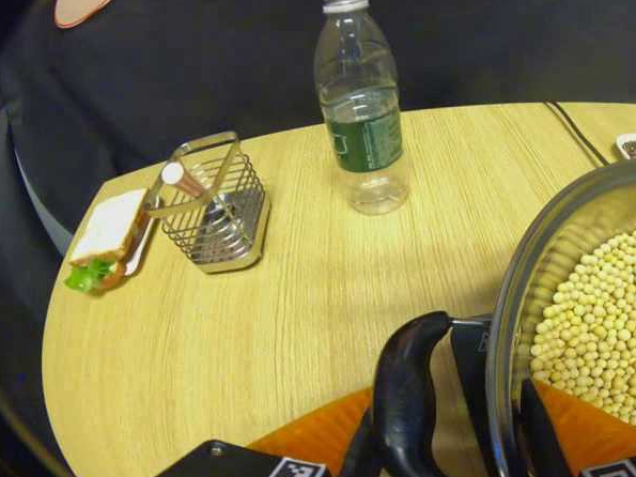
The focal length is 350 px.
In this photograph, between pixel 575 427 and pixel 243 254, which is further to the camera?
pixel 243 254

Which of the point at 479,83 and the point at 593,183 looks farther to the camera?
the point at 479,83

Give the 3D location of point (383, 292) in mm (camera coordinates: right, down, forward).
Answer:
(49, 48, 260)

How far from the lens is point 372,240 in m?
0.30

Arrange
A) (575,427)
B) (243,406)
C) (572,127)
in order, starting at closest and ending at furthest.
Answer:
(575,427)
(243,406)
(572,127)

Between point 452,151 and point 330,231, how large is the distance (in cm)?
16.9

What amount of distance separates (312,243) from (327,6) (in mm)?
224

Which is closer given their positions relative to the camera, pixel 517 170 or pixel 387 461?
pixel 387 461

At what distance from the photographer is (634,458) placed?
4.1 cm

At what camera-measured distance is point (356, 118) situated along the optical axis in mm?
241

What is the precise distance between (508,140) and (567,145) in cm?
7.3

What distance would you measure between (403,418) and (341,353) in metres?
0.14

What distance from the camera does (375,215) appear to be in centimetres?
31.5

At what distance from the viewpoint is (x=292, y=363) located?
24.6 cm

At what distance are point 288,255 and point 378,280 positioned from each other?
9.3cm

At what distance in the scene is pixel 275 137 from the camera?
47.4cm

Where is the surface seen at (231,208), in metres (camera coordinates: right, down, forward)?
(-0.083, -0.030, 0.313)

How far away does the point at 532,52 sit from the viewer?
341mm

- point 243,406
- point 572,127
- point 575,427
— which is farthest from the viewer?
point 572,127

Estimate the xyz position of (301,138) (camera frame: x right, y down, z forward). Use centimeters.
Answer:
(-2.9, -15.0, 45.1)

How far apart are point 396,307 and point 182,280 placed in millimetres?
225

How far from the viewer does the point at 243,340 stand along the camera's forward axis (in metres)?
0.27

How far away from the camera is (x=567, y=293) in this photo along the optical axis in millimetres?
151
